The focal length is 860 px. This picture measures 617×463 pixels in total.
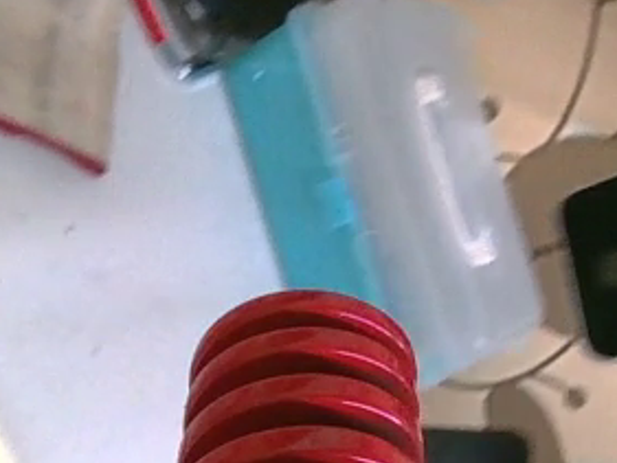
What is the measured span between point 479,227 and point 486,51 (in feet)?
0.509

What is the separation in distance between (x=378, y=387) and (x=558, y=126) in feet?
1.879

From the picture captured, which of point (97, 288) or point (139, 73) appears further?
point (139, 73)

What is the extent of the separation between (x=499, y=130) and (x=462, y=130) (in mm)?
67

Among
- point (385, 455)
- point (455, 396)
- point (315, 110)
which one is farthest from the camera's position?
point (455, 396)

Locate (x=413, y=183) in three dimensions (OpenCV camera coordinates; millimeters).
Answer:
(68, -30, 561)

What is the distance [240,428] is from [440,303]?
0.460m

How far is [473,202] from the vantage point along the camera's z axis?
1.954 feet

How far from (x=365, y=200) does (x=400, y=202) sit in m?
0.023

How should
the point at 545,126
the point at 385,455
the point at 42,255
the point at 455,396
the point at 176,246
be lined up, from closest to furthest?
the point at 385,455 → the point at 42,255 → the point at 176,246 → the point at 545,126 → the point at 455,396

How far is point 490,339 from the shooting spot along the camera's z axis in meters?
0.559

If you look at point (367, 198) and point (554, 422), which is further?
point (554, 422)

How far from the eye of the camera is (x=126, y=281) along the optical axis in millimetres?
490

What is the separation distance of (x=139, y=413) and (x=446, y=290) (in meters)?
0.211

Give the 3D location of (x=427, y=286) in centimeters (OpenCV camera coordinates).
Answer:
(7.6, 3.6, 54.9)

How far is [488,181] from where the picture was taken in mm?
621

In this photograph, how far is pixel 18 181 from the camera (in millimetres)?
450

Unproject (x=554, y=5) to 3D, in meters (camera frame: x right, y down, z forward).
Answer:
(0.176, -0.161, 0.635)

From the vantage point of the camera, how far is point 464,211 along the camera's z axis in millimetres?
582

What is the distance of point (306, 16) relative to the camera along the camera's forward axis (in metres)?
0.564

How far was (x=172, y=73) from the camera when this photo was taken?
0.582m

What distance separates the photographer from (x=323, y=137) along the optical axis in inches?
22.47

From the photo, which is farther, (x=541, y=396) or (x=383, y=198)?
(x=541, y=396)
